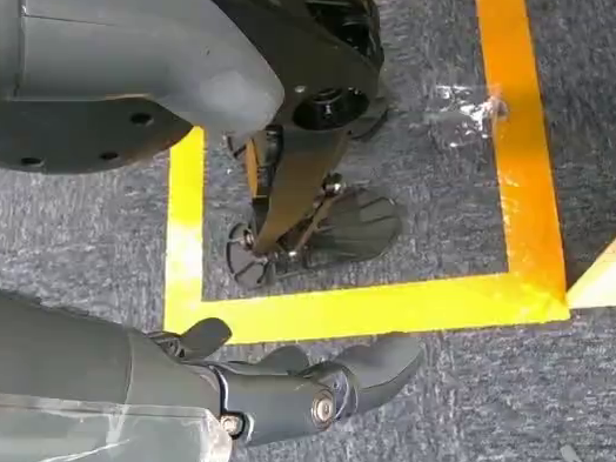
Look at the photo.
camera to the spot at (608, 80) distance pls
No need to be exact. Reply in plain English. About 0.66 m.
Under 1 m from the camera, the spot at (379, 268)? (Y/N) Y
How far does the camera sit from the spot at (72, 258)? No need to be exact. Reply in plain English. 0.85 m from the camera.
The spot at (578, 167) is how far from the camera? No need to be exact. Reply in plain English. Looks like 0.64 m.
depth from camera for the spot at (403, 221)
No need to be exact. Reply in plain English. The depth is 0.69 m.
